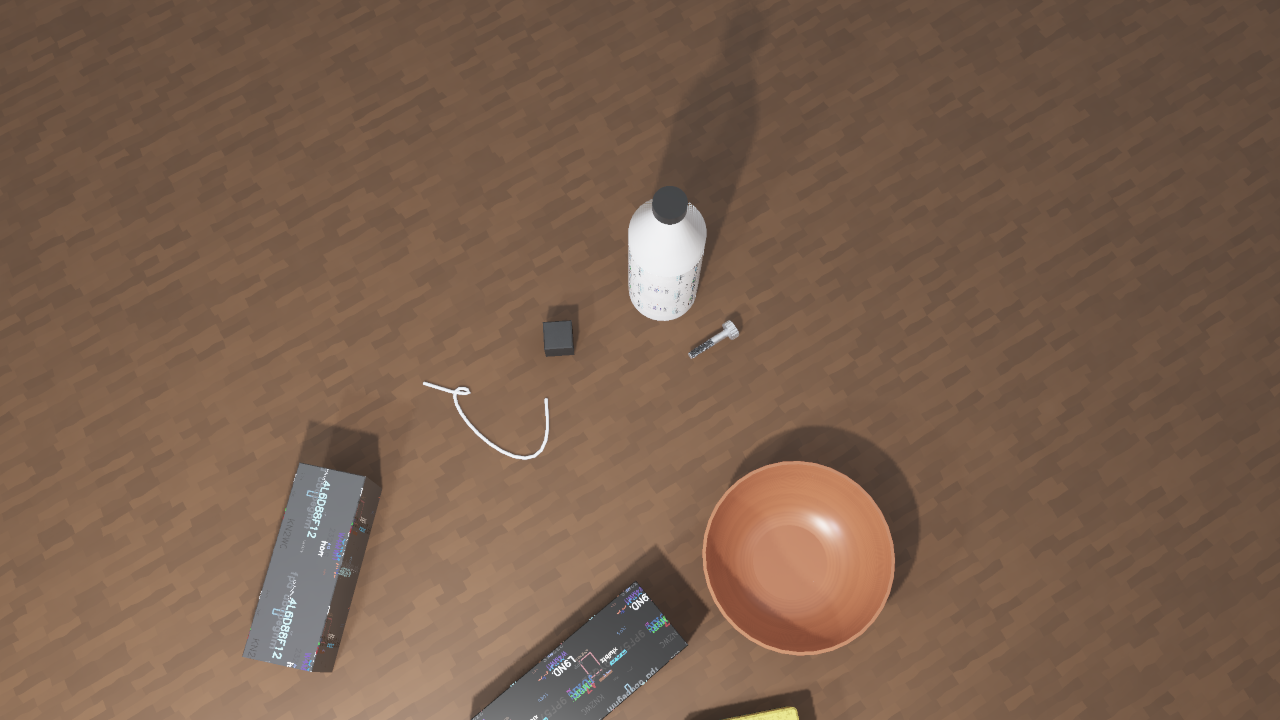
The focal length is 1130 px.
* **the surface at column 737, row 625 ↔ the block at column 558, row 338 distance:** 32.4 cm.
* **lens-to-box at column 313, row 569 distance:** 100.5 cm.
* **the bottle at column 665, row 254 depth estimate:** 98.8 cm.
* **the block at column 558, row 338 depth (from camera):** 111.0 cm.
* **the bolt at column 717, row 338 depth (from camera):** 112.8 cm.
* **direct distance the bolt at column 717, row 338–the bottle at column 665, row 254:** 16.6 cm.
